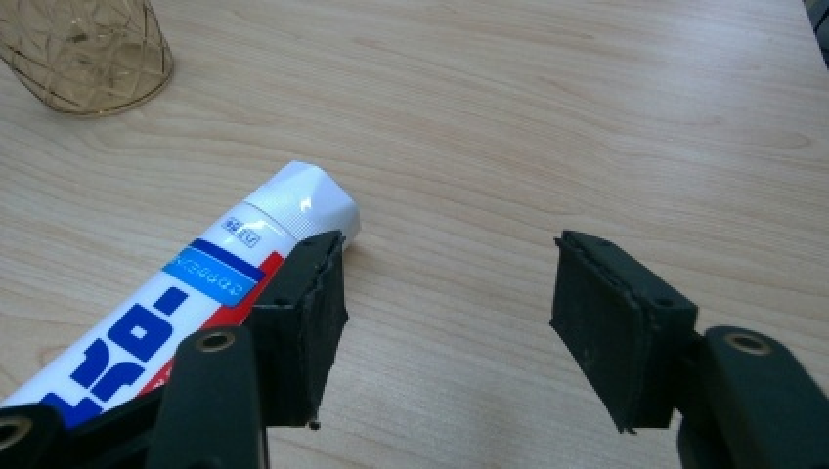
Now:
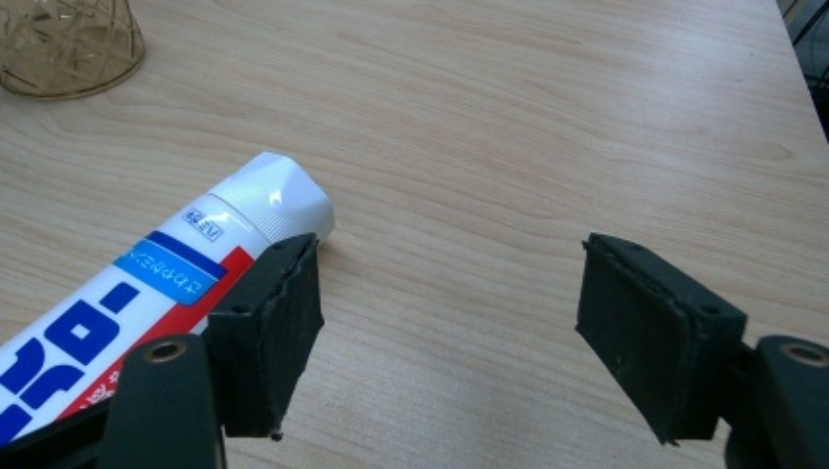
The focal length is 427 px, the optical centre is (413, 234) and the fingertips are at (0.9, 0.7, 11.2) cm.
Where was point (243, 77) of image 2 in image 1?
[266, 86]
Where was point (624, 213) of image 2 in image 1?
[640, 207]
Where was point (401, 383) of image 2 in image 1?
[428, 375]
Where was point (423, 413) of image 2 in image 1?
[449, 402]
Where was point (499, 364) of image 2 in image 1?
[520, 355]
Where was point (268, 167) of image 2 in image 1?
[298, 175]
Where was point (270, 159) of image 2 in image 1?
[299, 168]
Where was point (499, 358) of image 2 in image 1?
[520, 350]
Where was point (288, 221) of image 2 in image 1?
[318, 226]
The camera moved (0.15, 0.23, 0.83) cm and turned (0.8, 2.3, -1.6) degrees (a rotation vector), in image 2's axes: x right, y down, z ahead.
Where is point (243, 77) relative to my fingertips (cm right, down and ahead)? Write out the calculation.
In image 1: (266, 86)
Lens distortion: small
With the camera's turn undone = (266, 86) rotated by (-0.8, -2.3, 1.6) degrees = (251, 86)
Shift in y = 86 - 77 = 9 px, too small to triangulate
Depth by eye ≈ 22.7 cm
Right of the camera = (x - centre x) * depth / focal length = (243 - 413) * 22.7 / 427 = -9.0 cm
Down from the camera = (y - centre y) * depth / focal length = (77 - 234) * 22.7 / 427 = -8.3 cm
From the fingertips = (right, down, depth) - fingertips = (-9.0, -8.3, 22.7) - (0.9, 0.7, 11.2) = (-9.9, -9.0, 11.5) cm
If I closed now, would that point be between the fingertips? no
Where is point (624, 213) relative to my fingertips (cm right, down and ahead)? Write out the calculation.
In image 1: (640, 207)
Lens distortion: small
With the camera's turn undone = (640, 207) rotated by (-0.8, -2.3, 1.6) degrees = (619, 219)
Shift in y = 219 - 213 = 6 px, too small to triangulate
Depth by eye ≈ 18.5 cm
Right of the camera = (x - centre x) * depth / focal length = (624 - 413) * 18.5 / 427 = 9.1 cm
Down from the camera = (y - centre y) * depth / focal length = (213 - 234) * 18.5 / 427 = -0.9 cm
From the fingertips = (right, down, depth) - fingertips = (9.1, -0.9, 18.5) - (0.9, 0.7, 11.2) = (8.2, -1.6, 7.3) cm
If I closed now, would that point be between the fingertips? no
